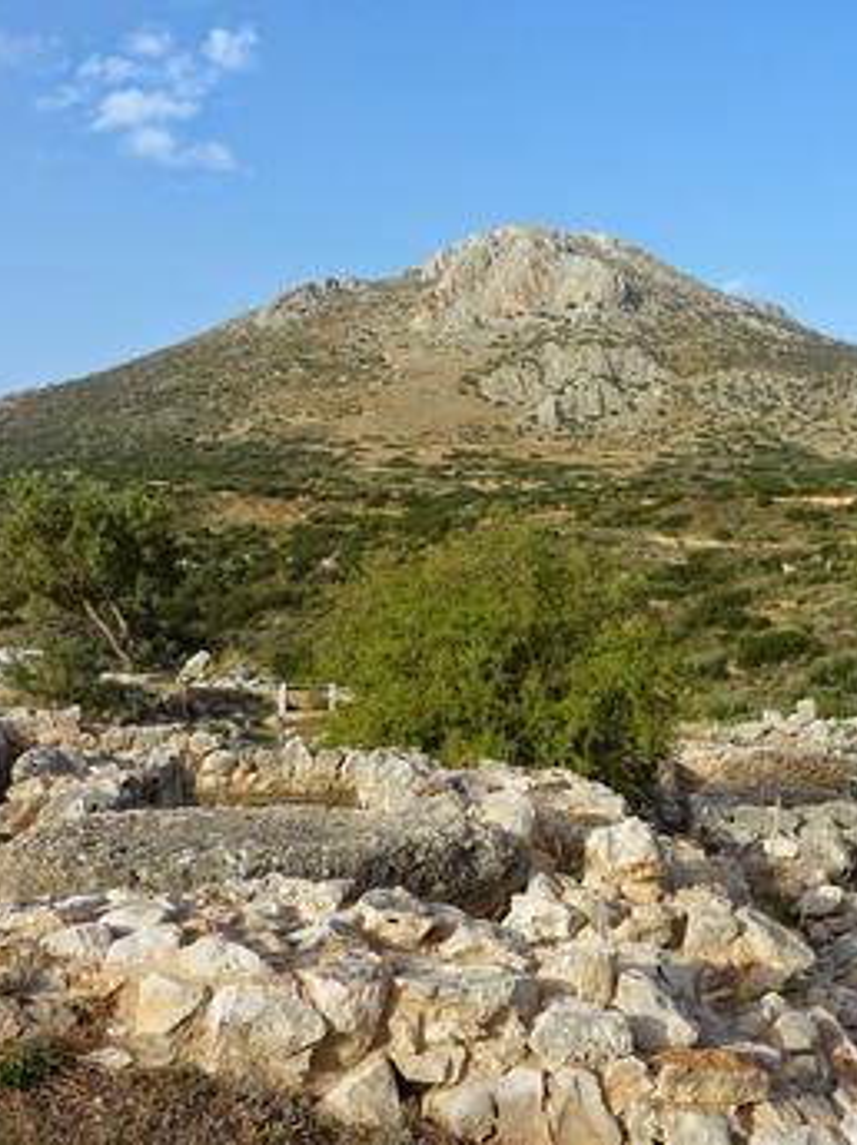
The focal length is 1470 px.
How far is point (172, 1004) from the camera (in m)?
6.812
